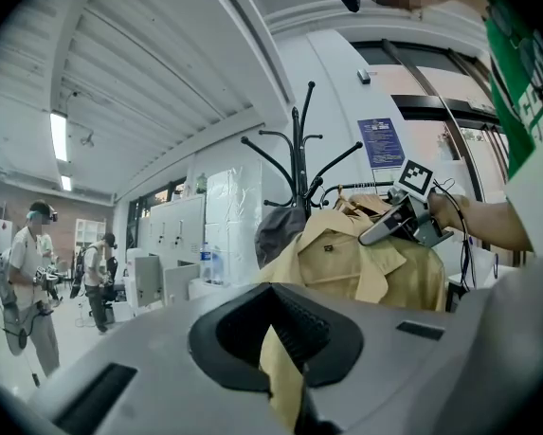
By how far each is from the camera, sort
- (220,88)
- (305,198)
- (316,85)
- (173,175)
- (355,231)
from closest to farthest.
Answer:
(355,231) → (305,198) → (220,88) → (316,85) → (173,175)

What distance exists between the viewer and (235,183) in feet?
2.64

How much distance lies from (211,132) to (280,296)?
1.96m

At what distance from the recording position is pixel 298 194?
42.9 centimetres

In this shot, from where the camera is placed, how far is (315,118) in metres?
1.13

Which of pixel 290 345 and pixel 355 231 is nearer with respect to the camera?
pixel 290 345

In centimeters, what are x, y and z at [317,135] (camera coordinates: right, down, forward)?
(20.6, -35.7, 56.2)

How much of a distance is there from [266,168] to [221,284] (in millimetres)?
694

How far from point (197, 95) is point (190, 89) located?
0.09 meters

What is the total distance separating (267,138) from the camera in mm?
1302

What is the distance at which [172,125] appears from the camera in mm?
1390

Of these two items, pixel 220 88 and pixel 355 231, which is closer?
pixel 355 231

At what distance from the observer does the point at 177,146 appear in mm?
1804

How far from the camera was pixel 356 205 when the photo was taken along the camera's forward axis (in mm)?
734

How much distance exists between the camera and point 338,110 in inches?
41.11

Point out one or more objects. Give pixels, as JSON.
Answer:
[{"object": "jacket", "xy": [340, 257]}]

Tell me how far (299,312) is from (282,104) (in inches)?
57.83

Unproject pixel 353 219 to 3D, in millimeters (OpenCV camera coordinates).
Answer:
(181, 5, 290)
